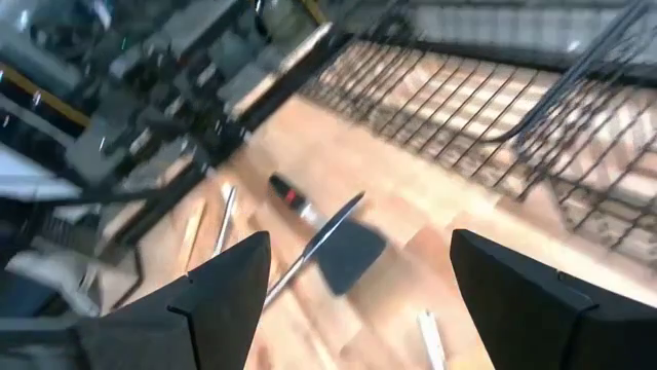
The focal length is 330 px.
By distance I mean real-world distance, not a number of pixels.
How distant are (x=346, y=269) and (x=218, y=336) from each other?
0.299 m

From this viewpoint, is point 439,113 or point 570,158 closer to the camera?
point 570,158

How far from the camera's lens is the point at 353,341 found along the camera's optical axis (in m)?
0.327

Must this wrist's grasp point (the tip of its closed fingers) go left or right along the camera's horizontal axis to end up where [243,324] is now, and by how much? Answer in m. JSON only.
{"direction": "left", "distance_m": 0.033}

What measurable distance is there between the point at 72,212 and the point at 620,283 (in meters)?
0.767

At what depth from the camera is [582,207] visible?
294 millimetres

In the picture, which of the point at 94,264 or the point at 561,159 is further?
the point at 94,264

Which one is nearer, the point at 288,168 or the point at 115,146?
the point at 288,168

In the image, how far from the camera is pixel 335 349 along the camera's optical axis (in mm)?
332

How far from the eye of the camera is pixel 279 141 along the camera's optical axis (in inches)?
24.97

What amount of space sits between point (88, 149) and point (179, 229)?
2.382 feet

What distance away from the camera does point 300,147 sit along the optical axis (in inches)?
22.98

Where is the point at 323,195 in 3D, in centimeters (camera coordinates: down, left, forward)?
(1.6, 1.8, 47.8)

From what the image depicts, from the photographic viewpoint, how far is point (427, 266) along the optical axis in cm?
33.5

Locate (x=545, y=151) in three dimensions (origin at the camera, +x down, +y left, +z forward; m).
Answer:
(-0.034, -0.216, 0.344)

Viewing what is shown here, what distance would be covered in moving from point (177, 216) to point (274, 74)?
408 mm

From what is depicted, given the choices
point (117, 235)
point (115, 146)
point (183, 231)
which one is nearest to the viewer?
point (183, 231)

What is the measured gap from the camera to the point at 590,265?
0.265 meters

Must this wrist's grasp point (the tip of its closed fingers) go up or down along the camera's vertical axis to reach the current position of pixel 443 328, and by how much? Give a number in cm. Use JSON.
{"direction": "down", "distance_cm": 10.8}

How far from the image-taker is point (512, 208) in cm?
32.6

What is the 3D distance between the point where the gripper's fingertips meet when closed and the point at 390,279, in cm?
25.5

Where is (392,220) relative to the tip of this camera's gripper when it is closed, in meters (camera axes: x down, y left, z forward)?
(0.023, -0.055, 0.281)

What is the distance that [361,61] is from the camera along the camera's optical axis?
2.140 feet

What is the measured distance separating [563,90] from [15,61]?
13.432 ft

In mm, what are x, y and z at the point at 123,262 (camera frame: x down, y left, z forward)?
(141, 383, 596)

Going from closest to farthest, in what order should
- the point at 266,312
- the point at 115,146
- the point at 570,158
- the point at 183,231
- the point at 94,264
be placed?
the point at 570,158, the point at 266,312, the point at 94,264, the point at 183,231, the point at 115,146

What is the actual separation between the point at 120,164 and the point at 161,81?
1.839ft
